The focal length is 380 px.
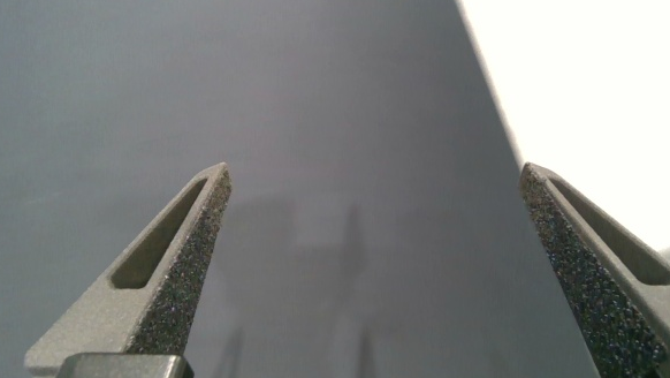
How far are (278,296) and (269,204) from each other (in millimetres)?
85

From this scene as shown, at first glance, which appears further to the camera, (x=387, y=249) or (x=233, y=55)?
(x=233, y=55)

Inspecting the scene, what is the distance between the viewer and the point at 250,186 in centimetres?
35.2

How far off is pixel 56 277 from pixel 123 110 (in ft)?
0.536

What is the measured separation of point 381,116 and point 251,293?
241mm

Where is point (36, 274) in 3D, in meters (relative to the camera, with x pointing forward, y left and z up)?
(0.280, 0.223, -0.064)

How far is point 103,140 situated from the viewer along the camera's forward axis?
34.2 cm

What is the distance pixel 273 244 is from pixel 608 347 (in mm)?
275

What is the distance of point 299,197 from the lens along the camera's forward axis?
0.357 metres

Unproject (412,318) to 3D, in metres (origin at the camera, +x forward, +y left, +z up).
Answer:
(0.326, -0.068, -0.114)

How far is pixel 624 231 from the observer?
90 millimetres

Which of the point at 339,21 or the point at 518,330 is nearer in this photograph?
the point at 518,330

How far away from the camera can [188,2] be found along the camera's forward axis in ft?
1.479

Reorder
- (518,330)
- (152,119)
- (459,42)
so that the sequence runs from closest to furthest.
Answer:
(518,330) < (152,119) < (459,42)

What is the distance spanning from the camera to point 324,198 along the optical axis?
36.2 cm

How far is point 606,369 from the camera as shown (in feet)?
0.266

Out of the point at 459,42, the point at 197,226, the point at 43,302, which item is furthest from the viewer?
the point at 459,42

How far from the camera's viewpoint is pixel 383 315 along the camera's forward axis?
1.054 feet

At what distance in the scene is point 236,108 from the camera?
39.1 cm

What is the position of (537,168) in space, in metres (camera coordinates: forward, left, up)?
(0.114, -0.063, 0.006)

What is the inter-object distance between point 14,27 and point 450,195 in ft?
1.566

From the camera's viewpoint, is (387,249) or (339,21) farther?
(339,21)
